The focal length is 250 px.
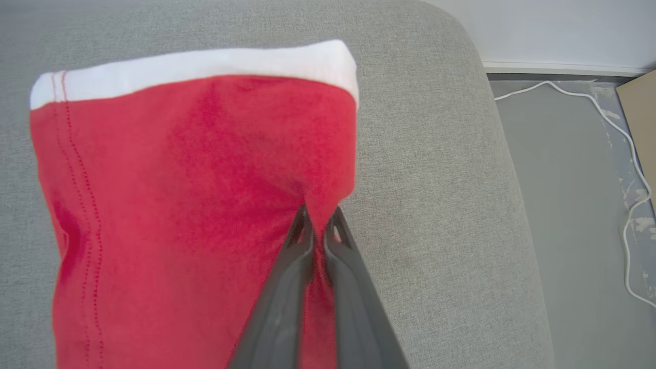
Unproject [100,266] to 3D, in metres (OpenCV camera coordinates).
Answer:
(-0.153, 0.057, 0.164)

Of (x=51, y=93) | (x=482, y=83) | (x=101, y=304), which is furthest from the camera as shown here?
(x=482, y=83)

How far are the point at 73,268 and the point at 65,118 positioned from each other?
11.3 centimetres

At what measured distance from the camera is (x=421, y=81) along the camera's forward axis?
0.822 ft

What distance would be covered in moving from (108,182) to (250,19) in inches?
7.24

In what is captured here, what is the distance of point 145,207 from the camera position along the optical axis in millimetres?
158

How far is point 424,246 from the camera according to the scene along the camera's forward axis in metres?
0.208

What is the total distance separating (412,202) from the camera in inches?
8.42

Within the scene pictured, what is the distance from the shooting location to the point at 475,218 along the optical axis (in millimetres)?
226

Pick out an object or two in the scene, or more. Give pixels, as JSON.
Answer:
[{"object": "floor", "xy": [564, 204]}, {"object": "white cable", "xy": [614, 126]}]

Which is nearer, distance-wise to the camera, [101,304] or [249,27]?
[101,304]

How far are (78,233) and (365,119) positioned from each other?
231 mm

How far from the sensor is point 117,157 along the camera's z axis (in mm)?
176

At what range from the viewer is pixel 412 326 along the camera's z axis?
194 millimetres

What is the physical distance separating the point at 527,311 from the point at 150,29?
42.0 cm

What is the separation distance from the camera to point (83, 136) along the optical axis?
0.184 meters

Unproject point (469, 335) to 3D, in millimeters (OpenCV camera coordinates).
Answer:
(118, 127, 203)

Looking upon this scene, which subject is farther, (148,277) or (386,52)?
(386,52)
